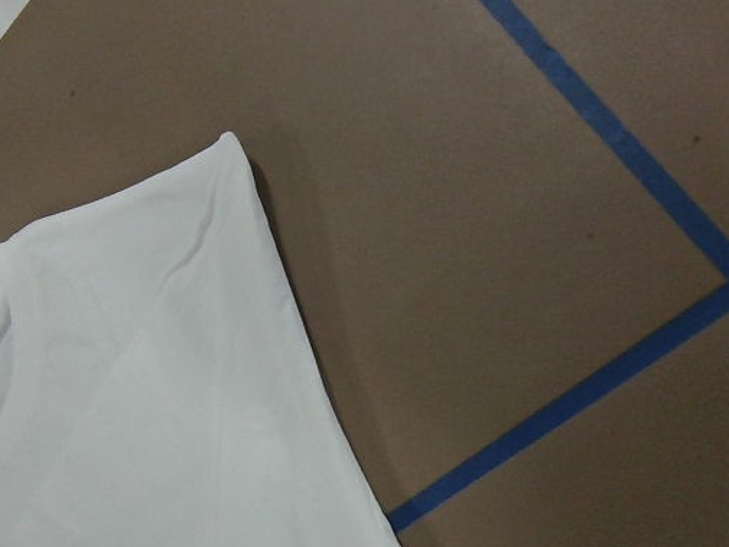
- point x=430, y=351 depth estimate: 31 centimetres
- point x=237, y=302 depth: 35 centimetres
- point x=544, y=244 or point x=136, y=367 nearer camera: point x=544, y=244
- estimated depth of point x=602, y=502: 28 centimetres
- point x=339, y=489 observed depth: 32 centimetres
